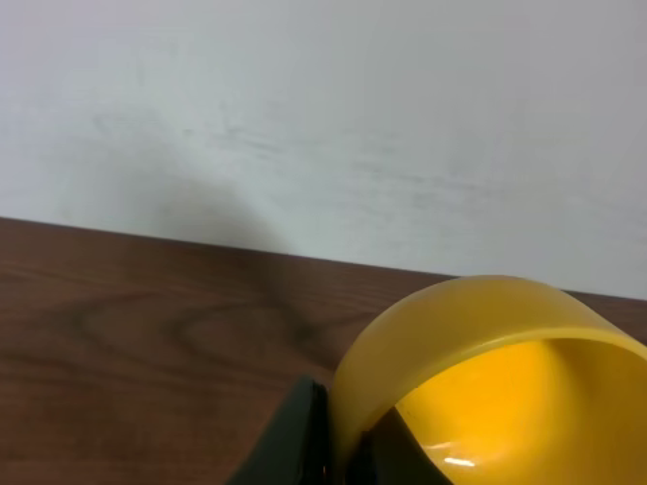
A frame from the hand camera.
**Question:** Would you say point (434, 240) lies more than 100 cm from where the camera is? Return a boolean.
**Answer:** false

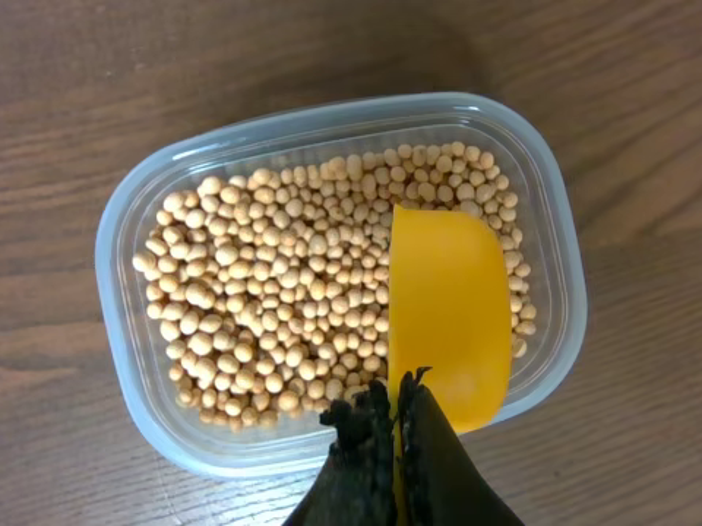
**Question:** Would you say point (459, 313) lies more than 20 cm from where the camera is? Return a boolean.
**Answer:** false

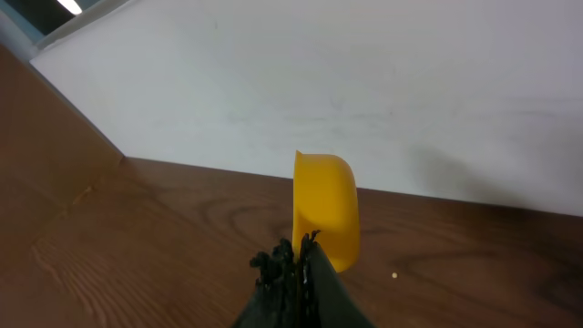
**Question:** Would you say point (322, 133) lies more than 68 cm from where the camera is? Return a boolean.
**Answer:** false

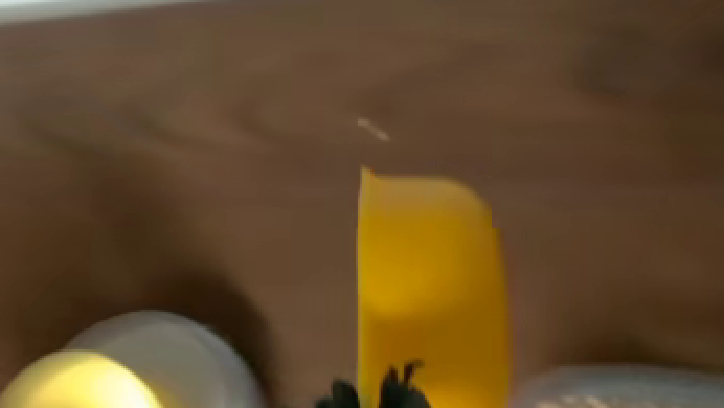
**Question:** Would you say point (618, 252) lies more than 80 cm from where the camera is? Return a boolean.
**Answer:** false

